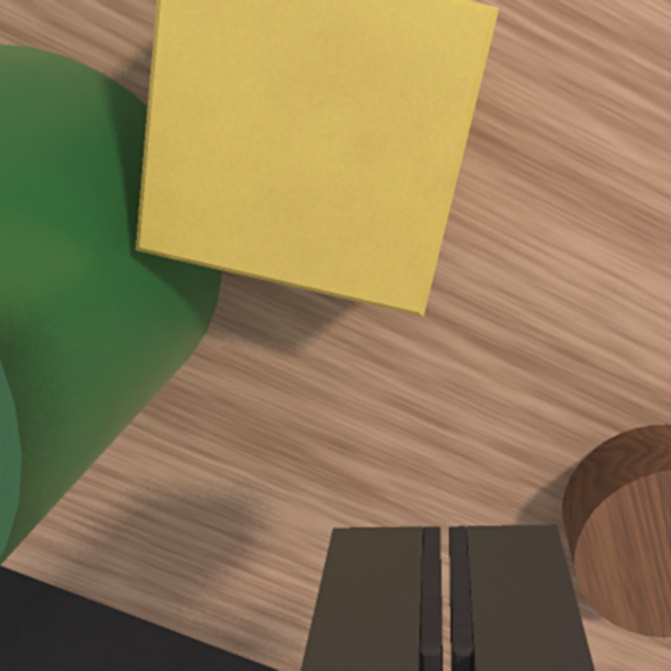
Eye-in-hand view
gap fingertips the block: 70 millimeters
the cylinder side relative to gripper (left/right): right
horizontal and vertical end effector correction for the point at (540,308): right by 25 millimeters, up by 6 millimeters
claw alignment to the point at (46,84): left by 75 millimeters, up by 60 millimeters
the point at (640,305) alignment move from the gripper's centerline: right by 50 millimeters, up by 7 millimeters
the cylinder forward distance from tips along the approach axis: 69 millimeters
